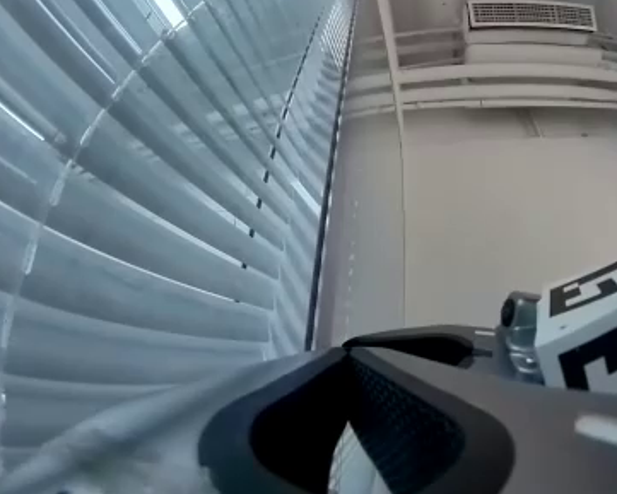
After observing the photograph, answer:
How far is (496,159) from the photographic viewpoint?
145.8 cm

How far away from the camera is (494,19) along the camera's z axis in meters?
0.931

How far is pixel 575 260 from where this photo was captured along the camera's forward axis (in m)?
1.086

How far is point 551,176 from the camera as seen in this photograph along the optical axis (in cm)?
128.3

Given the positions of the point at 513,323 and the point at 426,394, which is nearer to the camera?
the point at 426,394

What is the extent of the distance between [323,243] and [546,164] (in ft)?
6.814

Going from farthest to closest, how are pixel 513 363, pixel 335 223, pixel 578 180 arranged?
pixel 578 180
pixel 335 223
pixel 513 363

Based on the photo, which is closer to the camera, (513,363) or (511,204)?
(513,363)

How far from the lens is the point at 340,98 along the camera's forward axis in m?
0.249

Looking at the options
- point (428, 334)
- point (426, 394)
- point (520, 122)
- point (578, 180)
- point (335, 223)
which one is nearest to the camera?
point (426, 394)

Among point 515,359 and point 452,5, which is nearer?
point 515,359

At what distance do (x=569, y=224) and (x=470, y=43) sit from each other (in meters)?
1.347

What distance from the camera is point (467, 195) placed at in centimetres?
144.2

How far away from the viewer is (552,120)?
1.410m

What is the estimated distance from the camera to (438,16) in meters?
1.348

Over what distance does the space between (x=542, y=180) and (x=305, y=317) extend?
1.991 meters

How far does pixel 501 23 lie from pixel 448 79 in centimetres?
49.9

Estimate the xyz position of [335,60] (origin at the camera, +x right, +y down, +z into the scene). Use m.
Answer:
(0.029, -0.227, 0.265)

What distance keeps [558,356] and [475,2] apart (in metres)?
1.901

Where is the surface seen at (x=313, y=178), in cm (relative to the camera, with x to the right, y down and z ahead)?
(0.4, -5.9, 21.8)

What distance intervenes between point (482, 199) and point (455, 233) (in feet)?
1.049

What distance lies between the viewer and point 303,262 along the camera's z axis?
0.197 meters

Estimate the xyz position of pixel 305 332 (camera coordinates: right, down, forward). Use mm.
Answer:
(-3, 61, 181)
